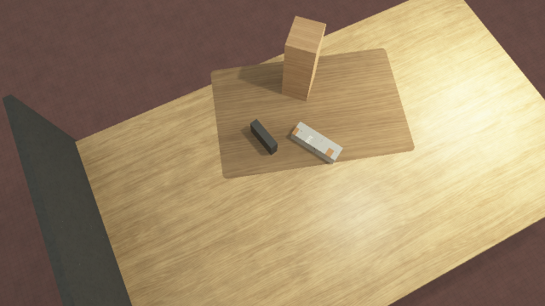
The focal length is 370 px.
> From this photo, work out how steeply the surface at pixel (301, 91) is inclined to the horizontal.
90°.
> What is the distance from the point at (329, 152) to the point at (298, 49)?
30 cm.
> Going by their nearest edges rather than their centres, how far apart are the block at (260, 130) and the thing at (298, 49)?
13 cm.
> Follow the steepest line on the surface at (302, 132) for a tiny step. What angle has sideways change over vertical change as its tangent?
90°.
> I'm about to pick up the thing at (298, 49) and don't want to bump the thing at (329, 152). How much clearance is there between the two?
9 cm.
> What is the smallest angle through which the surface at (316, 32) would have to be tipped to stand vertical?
90°.
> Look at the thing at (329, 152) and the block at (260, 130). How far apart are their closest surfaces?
6 cm.
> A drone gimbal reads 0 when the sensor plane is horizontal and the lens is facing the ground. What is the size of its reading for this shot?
19°.
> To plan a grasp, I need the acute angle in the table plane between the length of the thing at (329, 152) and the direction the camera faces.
57°.
